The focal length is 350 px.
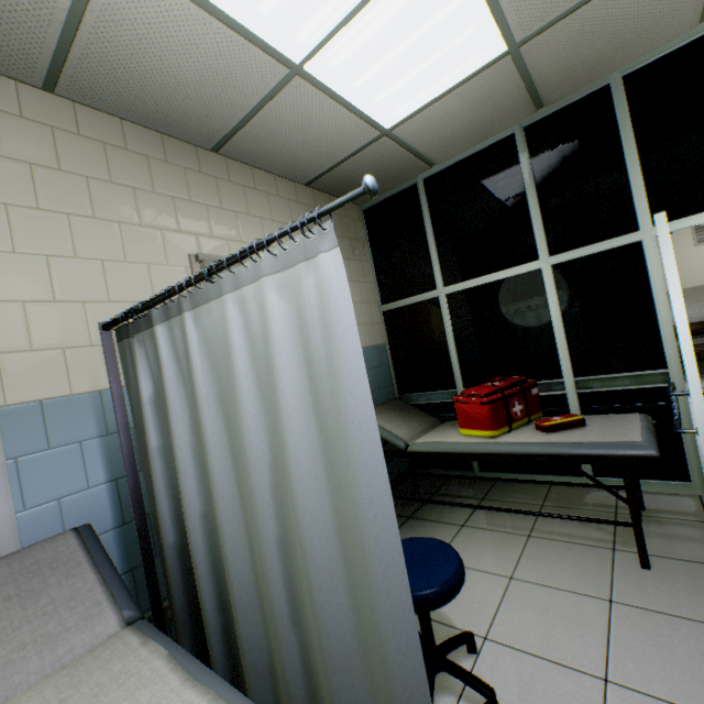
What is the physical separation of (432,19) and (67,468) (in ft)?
10.2

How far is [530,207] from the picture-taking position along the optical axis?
315 cm

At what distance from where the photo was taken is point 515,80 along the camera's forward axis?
2.59 m

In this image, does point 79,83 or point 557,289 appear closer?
point 79,83

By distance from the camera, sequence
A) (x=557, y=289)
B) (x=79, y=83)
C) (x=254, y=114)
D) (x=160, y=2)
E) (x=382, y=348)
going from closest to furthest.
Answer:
(x=160, y=2)
(x=79, y=83)
(x=254, y=114)
(x=557, y=289)
(x=382, y=348)

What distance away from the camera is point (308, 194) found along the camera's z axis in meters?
3.58

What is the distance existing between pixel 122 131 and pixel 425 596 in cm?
308

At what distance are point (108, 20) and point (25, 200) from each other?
97 cm

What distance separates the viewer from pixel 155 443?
4.99 ft

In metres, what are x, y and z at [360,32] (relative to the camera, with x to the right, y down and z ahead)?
(0.05, -1.78, 1.97)

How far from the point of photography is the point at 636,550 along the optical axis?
86.4 inches

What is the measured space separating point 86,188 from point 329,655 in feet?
8.44

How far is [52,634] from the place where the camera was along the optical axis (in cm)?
121

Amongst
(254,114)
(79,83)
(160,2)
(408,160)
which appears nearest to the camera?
(160,2)

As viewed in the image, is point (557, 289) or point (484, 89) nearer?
point (484, 89)

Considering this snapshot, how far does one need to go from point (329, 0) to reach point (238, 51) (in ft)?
1.81

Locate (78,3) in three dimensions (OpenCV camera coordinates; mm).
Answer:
(-1224, -1559, 1576)

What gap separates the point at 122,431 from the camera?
1724 mm

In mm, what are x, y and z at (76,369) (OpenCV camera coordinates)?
(-1475, 91, 1884)

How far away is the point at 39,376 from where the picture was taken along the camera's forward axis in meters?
1.76

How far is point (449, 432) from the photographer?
9.80ft

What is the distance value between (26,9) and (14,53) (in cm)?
29

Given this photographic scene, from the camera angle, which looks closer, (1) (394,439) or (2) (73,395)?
(2) (73,395)
